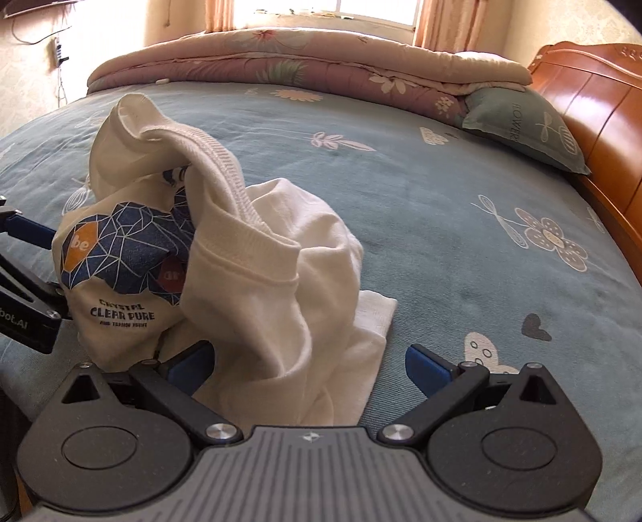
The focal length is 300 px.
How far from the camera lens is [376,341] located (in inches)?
7.70

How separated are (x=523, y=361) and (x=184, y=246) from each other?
271mm

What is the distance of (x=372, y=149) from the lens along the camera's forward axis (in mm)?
468

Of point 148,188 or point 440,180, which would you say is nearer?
point 148,188

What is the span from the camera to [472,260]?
0.952ft

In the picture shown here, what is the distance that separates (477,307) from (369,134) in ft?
1.381

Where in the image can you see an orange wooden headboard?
[602,112]

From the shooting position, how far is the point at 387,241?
293 mm

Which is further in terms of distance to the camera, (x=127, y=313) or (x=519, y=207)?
(x=519, y=207)

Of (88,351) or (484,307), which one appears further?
(484,307)

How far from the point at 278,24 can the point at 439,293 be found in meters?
2.670

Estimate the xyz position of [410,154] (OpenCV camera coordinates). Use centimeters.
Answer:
(17.2, -21.7, 48.3)

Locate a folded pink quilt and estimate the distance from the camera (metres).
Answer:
[280, 68], 0.802 metres

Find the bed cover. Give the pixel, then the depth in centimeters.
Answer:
(441,224), 32.9 centimeters

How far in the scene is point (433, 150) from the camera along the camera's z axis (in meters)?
0.529

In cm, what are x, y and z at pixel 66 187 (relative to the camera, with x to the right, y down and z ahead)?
(-36.4, -13.0, 31.0)

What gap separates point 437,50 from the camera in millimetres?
1640

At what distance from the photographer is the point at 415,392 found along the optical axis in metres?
0.184

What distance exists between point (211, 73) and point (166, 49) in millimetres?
299

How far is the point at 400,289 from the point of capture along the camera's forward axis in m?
0.247

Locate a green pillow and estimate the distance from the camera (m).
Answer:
(521, 124), 0.596 m
